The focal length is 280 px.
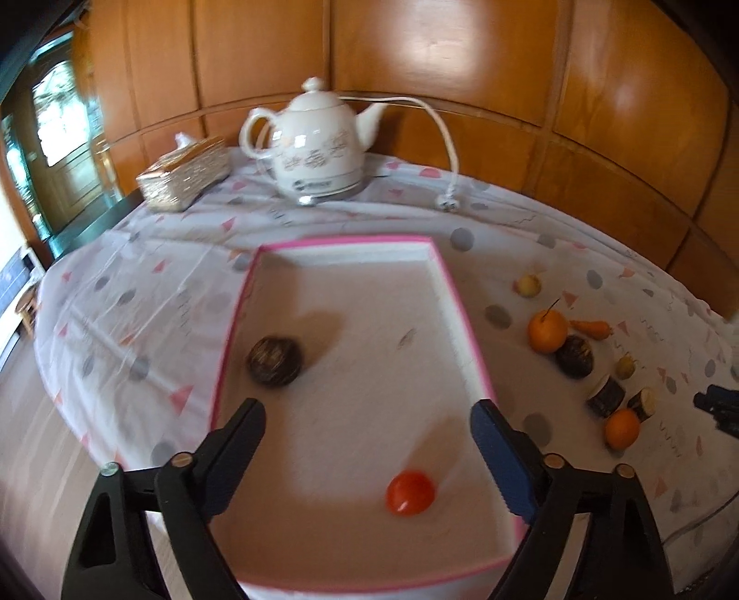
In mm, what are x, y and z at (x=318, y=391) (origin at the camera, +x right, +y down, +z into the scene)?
(-36, 52, 208)

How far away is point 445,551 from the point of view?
0.132 m

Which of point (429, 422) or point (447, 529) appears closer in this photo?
point (447, 529)

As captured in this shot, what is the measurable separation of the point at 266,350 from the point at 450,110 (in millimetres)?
463

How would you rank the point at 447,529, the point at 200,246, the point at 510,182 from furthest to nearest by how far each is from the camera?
the point at 510,182
the point at 200,246
the point at 447,529

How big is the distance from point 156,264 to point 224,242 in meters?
0.114

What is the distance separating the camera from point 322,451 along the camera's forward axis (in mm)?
178

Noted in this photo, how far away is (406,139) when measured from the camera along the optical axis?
427 millimetres

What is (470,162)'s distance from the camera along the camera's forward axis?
1.371 feet

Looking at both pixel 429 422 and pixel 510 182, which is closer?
pixel 429 422

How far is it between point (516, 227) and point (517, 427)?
0.319m

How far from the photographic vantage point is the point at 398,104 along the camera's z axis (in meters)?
0.382

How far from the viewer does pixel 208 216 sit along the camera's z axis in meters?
0.384

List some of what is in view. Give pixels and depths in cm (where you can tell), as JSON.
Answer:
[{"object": "tray", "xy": [467, 319]}, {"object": "round tomato", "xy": [410, 492], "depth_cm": 14.2}]

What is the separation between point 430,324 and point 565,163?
40.2cm

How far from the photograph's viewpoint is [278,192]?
430mm

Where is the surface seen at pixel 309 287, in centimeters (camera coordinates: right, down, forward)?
(-5.7, -3.4, 27.8)

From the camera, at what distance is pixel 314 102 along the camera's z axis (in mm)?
313
